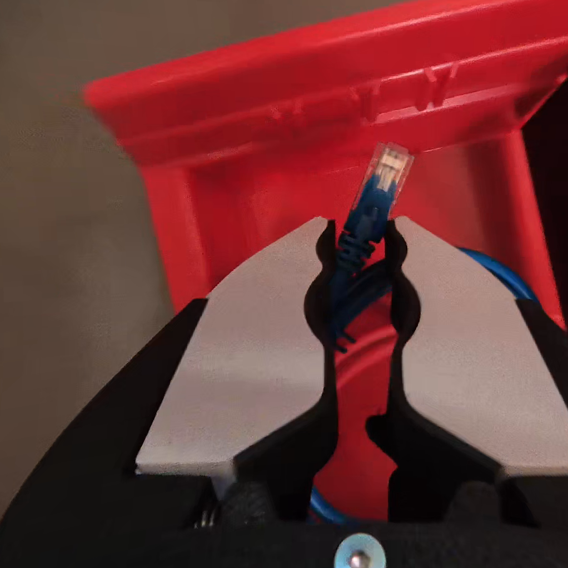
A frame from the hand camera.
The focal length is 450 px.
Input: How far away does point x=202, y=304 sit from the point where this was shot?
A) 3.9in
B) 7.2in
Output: A
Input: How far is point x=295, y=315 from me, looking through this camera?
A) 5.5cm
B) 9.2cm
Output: B
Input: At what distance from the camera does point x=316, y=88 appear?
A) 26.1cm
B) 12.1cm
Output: B
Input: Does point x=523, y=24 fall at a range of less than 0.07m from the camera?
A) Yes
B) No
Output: B
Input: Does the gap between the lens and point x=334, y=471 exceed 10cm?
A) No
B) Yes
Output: B
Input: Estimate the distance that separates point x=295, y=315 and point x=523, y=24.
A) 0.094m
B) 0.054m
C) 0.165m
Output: A
